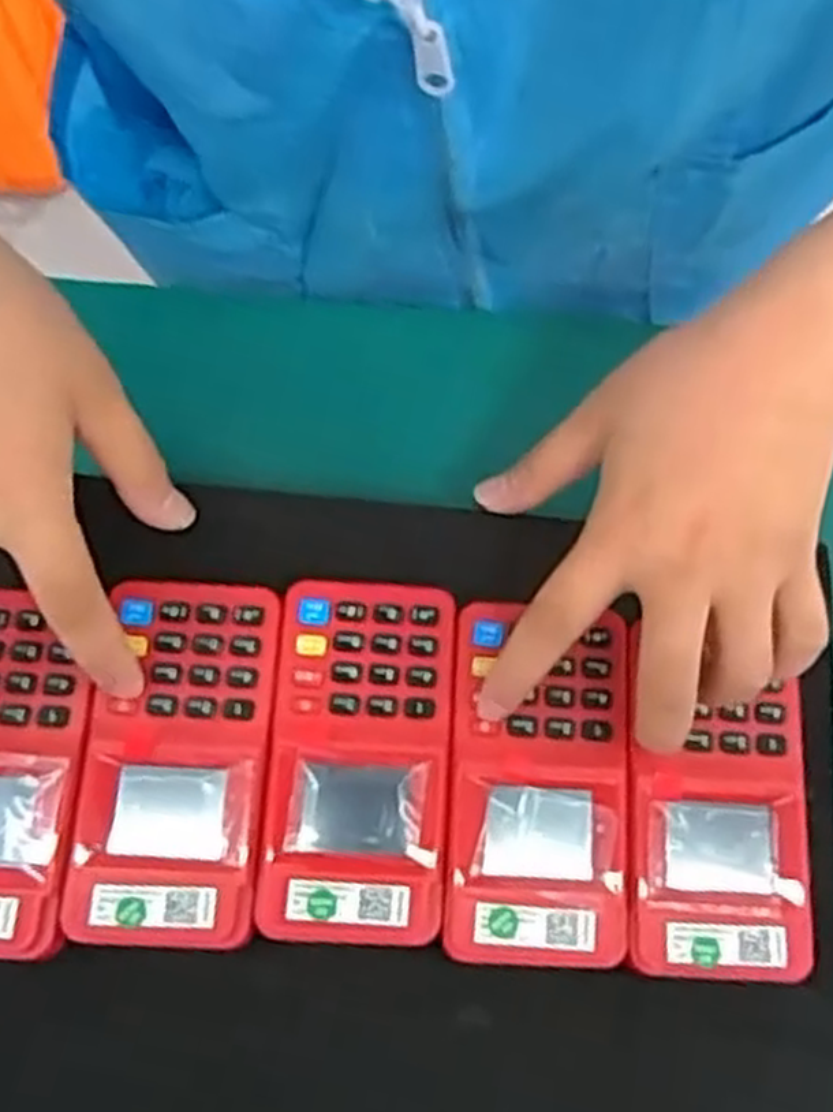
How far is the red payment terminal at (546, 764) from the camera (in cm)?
37.3
